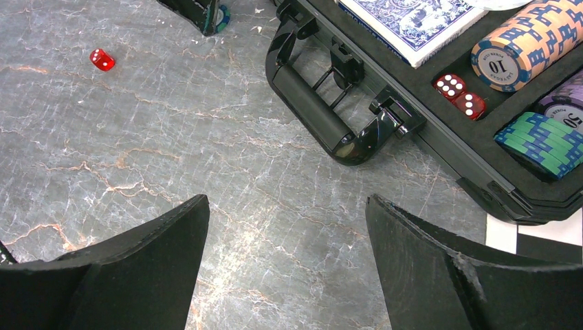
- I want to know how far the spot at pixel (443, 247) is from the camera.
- roughly 80 mm
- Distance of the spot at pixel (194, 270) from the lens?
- roughly 124 mm
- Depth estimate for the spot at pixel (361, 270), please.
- roughly 220 mm
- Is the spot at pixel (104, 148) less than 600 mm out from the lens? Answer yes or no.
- yes
